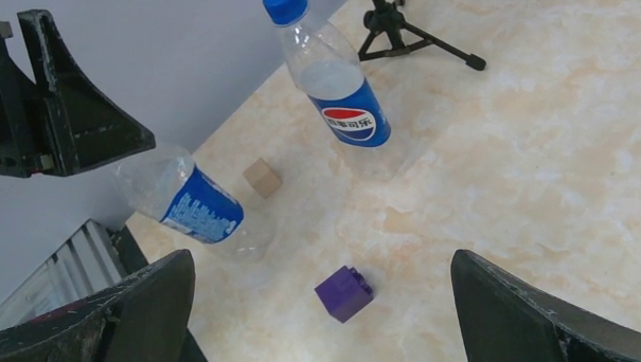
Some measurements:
depth of the point at 527,328
(Unit: metres) 0.091 metres.
Range to the point at 579,28 (metres)? 0.494 metres.
how far away is the point at 247,34 from the camera in this shot
(Unit: metres) 0.693 metres.
Give the range difference of the point at 289,333 relative to the point at 289,56. (Unit: metres) 0.084 metres.
